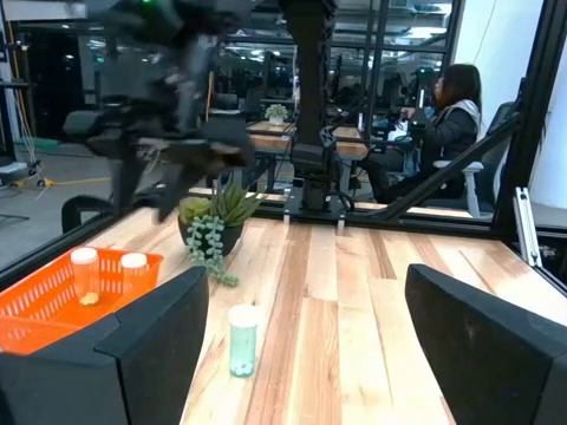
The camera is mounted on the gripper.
Query: fingertip offset to the orange basket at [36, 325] in gripper frame (centimetres)?
Result: left by 21.6 cm, down by 14.2 cm, forward by 17.4 cm
Query: Would the gripper have to move left or right to meet the pale pill bottle at [83, 257]?
Result: left
Query: With 40 cm more along my pointing direction, would I still be short of the pale pill bottle at [83, 257]? True or false?
Result: false
